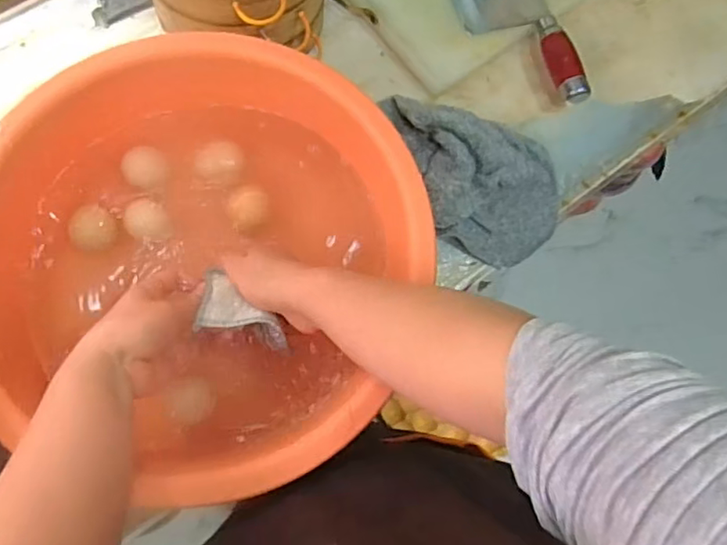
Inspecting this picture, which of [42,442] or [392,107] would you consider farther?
[392,107]

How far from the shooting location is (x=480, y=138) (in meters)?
0.58

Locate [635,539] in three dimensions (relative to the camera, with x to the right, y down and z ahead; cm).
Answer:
(9.6, 9.5, 22.7)

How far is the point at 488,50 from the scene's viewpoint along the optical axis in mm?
641

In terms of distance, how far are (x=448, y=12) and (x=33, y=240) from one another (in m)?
0.49

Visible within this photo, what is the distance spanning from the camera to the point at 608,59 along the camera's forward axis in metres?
0.67

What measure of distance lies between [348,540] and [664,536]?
0.14m

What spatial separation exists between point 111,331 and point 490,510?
0.877 ft

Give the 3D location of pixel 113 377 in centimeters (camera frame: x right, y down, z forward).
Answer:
(-17.1, 7.0, 39.4)

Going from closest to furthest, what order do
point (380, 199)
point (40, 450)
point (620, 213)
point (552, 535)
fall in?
point (552, 535)
point (40, 450)
point (380, 199)
point (620, 213)

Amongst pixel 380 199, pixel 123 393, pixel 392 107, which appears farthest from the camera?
pixel 392 107

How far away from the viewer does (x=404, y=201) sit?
1.516 ft

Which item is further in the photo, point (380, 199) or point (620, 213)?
point (620, 213)

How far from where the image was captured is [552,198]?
2.017ft

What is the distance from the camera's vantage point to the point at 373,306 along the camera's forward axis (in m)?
0.38

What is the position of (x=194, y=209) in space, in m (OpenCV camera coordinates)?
(-0.155, -0.058, 0.522)

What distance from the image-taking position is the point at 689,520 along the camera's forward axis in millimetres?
215

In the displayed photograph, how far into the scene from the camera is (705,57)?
2.240 ft

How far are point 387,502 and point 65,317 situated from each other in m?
0.33

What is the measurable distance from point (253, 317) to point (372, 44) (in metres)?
0.36

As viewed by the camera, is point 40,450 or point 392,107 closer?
point 40,450

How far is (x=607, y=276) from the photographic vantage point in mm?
1464

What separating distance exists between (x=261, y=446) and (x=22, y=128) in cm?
31.1
